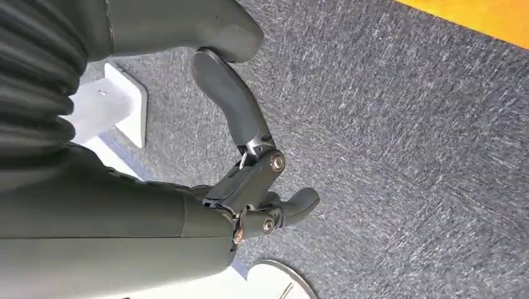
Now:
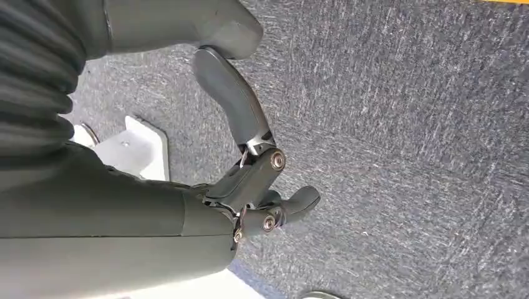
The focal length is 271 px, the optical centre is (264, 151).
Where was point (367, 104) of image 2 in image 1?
[345, 101]
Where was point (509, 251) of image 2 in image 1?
[436, 249]
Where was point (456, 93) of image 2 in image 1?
[425, 107]
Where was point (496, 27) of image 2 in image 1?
[471, 55]
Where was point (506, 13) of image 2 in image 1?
[482, 44]
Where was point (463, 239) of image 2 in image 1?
[403, 234]
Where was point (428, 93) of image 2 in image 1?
[401, 102]
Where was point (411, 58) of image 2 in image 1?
[393, 67]
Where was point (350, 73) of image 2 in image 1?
[336, 68]
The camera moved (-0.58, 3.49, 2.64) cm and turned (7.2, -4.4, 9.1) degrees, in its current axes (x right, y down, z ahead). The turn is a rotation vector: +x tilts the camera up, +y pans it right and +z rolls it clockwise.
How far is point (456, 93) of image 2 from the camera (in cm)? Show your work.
Same point in image 1: (425, 107)
Lens distortion: small
Corrected for the turn = (425, 107) rotated by (-7.2, 4.4, -9.1) degrees = (444, 113)
Parallax in y = 113 - 93 = 20 px
Pixels from centre = 113 - 151 = -38 px
Depth = (focal length · move down - pixels from centre · move ahead) / parallax = (271 · 3.49 - (-38) · 2.64) / 20 = (945.79 - (-100.32)) / 20 = 1046.11 / 20 = 52.3 cm
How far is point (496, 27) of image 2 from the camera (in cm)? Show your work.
Same point in image 1: (471, 55)
Lens distortion: small
Corrected for the turn = (471, 55) rotated by (-7.2, 4.4, -9.1) degrees = (480, 54)
Parallax in y = 54 - 27 = 27 px
Pixels from centre = 54 - 151 = -97 px
Depth = (focal length · move down - pixels from centre · move ahead) / parallax = (271 · 3.49 - (-97) · 2.64) / 27 = (945.79 - (-256.08)) / 27 = 1201.87 / 27 = 44.5 cm
